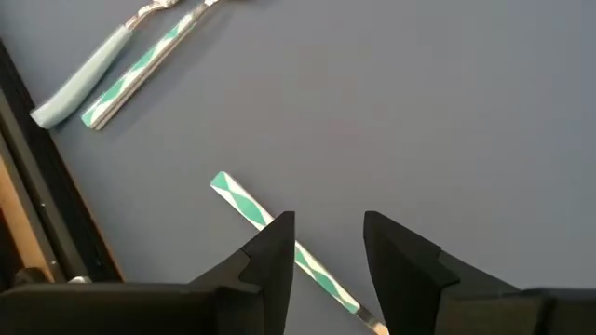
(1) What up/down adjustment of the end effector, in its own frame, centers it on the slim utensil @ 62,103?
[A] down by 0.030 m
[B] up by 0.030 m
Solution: [B]
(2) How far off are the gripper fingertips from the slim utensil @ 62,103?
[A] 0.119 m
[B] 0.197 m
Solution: [B]
